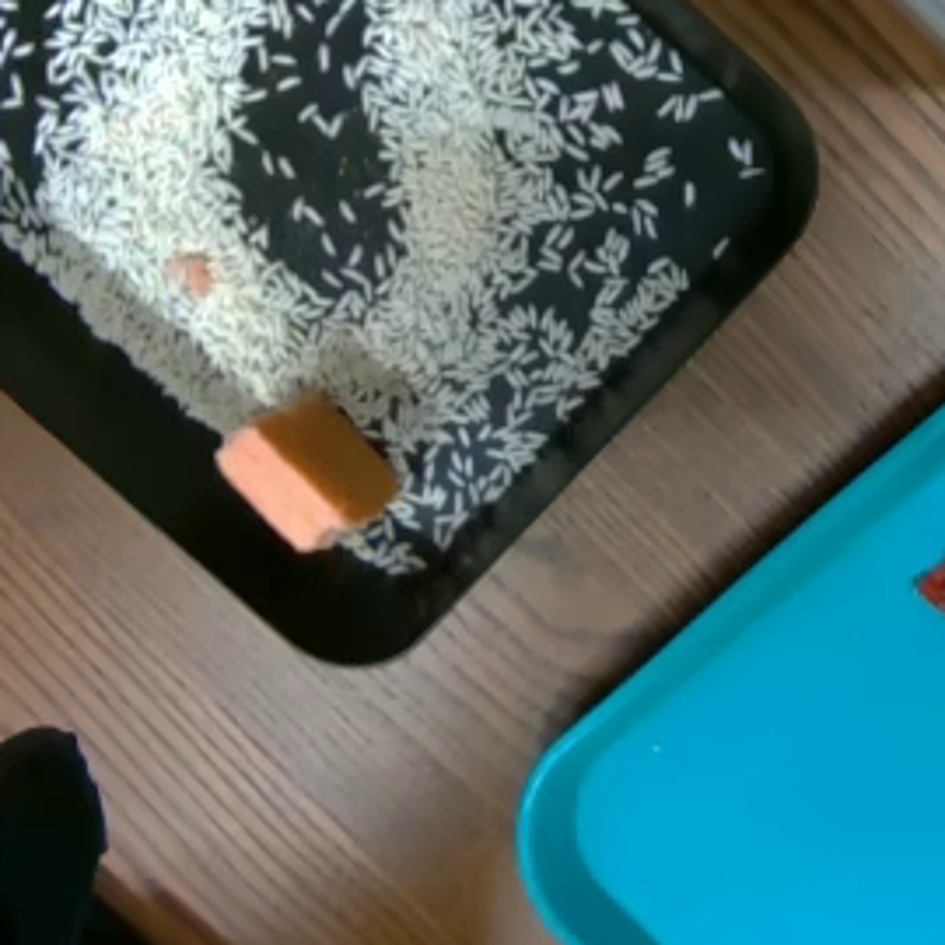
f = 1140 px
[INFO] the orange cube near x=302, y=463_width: 3.7 cm
